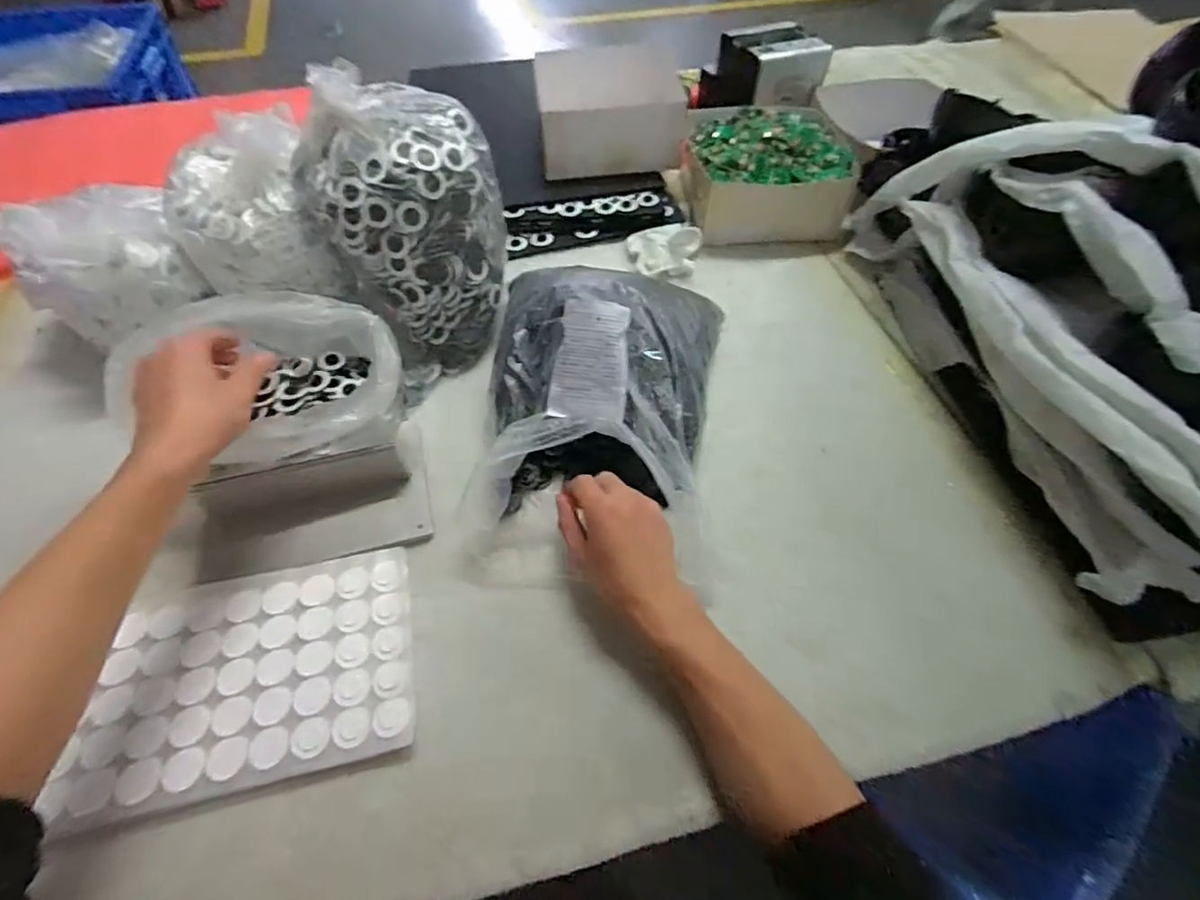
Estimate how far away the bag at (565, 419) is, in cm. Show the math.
Opposite edges: (561, 266), (561, 581)
Real size ≈ 30.0 cm
Size in the image = 581 − 266 = 315 px
Focal length ≈ 560 px
Distance from the camera = focal length × real size ÷ size in the image = 560 × 30.0 ÷ 315 = 53.3 cm
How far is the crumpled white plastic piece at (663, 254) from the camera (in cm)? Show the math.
Opposite edges: (625, 246), (701, 246)
Real size ≈ 10.3 cm
Size in the image = 701 − 625 = 76 px
Distance from the camera = focal length × real size ÷ size in the image = 560 × 10.3 ÷ 76 = 75.9 cm
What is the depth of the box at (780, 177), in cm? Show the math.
Opposite edges: (682, 174), (858, 174)
Real size ≈ 25.8 cm
Size in the image = 858 − 682 = 176 px
Distance from the camera = focal length × real size ÷ size in the image = 560 × 25.8 ÷ 176 = 82.1 cm
